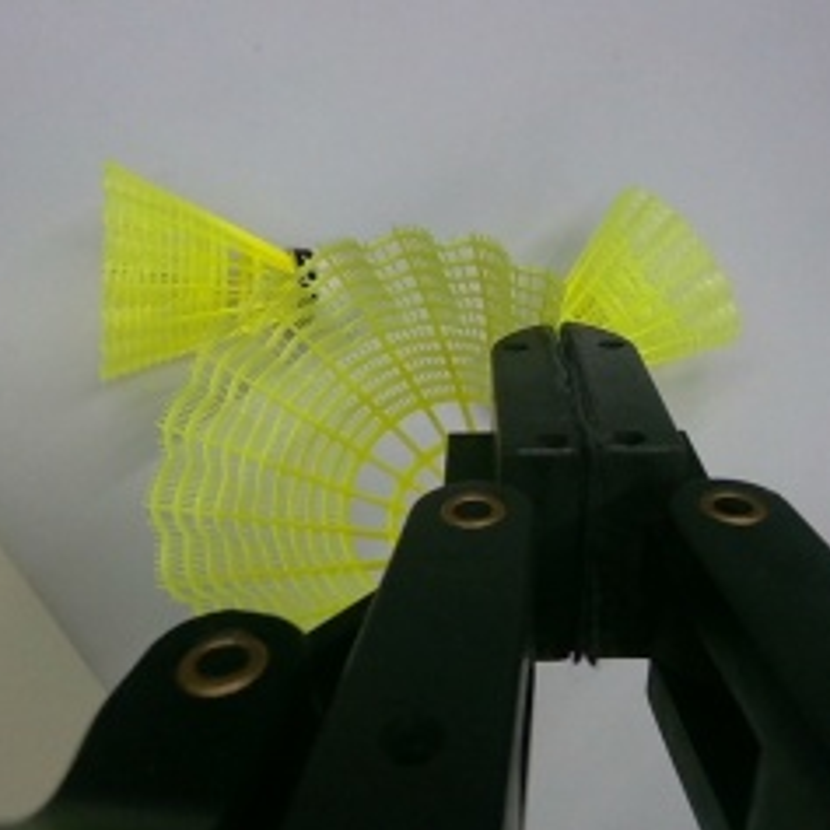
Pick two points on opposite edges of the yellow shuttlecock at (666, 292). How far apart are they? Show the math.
True size ~ 5.6 cm
Endpoints: (590, 246), (737, 335)
Size in the image = sqrt((737 - 590)**2 + (335 - 246)**2) = 172 px
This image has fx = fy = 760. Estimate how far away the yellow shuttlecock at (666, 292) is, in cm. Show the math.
Depth = focal length * true size / size in the image = 760 * 5.6 / 172 = 24.7 cm
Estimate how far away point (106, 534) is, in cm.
23.4
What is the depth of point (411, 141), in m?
0.295
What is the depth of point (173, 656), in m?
0.062
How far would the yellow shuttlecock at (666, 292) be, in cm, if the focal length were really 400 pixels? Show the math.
Depth = focal length * true size / size in the image = 400 * 5.6 / 172 = 13.0 cm
